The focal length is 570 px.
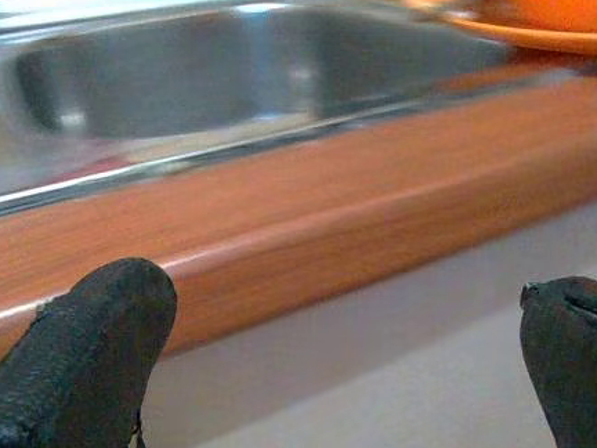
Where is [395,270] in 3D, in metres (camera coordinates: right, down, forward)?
(0.037, 0.018, 0.209)

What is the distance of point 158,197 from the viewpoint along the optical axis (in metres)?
0.209

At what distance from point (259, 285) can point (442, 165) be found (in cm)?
9.5

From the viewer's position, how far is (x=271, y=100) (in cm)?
67.2

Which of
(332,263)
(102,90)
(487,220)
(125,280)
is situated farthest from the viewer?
(102,90)

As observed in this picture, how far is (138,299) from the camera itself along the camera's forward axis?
8.7 centimetres

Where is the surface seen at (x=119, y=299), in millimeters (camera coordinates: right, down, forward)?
(-26, 11, 82)

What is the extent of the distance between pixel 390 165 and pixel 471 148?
4.0 cm

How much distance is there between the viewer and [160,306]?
0.096 meters

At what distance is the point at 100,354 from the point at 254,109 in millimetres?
621

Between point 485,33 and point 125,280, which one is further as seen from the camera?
point 485,33

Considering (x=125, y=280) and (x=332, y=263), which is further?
(x=332, y=263)

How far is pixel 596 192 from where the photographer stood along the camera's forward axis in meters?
0.254

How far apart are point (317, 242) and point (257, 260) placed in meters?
0.022

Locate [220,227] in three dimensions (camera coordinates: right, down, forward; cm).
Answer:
(-2.6, 0.1, 18.7)

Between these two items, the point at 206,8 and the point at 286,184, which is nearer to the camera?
the point at 286,184

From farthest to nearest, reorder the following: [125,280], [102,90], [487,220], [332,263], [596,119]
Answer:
1. [102,90]
2. [596,119]
3. [487,220]
4. [332,263]
5. [125,280]

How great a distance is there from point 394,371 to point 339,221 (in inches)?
4.71

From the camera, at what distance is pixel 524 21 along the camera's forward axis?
0.386 m

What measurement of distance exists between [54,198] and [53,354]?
15.8 centimetres

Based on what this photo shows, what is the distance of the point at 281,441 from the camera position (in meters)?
0.263

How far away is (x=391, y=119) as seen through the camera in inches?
10.88

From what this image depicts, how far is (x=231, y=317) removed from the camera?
0.182 meters
